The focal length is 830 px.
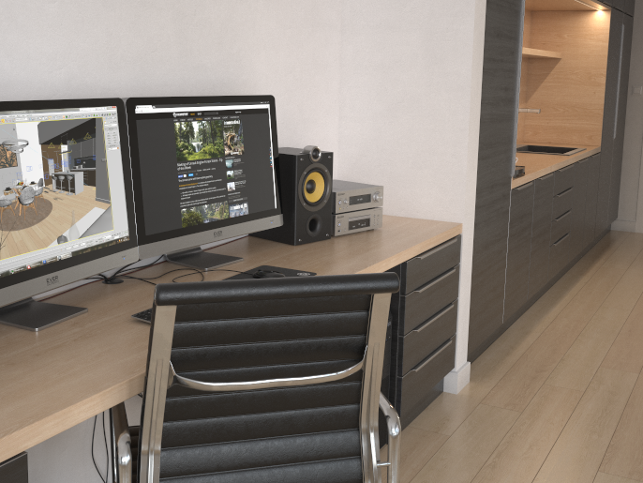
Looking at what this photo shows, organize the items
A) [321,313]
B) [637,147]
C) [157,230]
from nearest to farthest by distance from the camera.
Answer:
1. [321,313]
2. [157,230]
3. [637,147]

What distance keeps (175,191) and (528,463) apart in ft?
5.26

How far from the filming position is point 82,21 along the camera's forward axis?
7.35ft

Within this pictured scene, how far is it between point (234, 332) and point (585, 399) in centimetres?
249

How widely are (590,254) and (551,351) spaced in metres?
2.55

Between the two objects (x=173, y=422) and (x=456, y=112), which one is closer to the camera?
(x=173, y=422)

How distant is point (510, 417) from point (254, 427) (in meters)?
1.98

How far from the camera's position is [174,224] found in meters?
2.48

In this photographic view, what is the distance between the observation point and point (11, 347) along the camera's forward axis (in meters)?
1.84

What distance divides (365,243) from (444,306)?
57cm

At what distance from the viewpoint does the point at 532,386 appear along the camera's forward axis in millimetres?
3769

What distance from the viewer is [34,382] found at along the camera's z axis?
164cm

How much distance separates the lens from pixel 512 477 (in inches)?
115

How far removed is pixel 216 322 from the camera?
1557 mm

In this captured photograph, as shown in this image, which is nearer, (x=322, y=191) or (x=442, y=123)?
(x=322, y=191)

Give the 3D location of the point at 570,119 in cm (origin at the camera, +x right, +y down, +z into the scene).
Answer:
(194, -95, 649)

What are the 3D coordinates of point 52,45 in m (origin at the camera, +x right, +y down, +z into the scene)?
(-0.71, -0.52, 2.15)

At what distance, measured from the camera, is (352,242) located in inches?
121

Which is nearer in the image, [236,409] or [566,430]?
[236,409]

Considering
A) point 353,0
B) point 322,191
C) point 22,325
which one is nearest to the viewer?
point 22,325

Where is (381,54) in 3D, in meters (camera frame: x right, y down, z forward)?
(0.26, -0.81, 3.56)

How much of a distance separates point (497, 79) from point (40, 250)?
7.90 feet

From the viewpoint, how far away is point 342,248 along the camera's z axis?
297 cm
